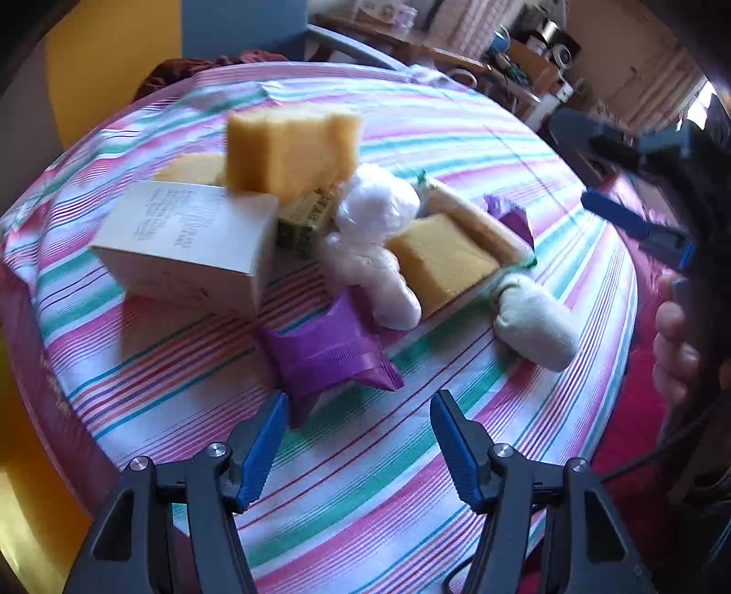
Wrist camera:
Input: Find the distance between the white box at 191,242 and the camera. [meters]
Output: 0.107
Input: Find the distance between point 448,427 and the camera. [meters]
Output: 0.091
Input: Find the distance between the flat yellow sponge at 438,261 and the camera. [meters]
Output: 0.161
Input: Find the distance between the white cloth roll at 534,329 and the camera. [meters]
Output: 0.160
Input: Find the distance between the striped tablecloth at 346,503 and the camera. [meters]
Output: 0.126
Input: Find the distance between point 505,435 and the camera. [meters]
Output: 0.164
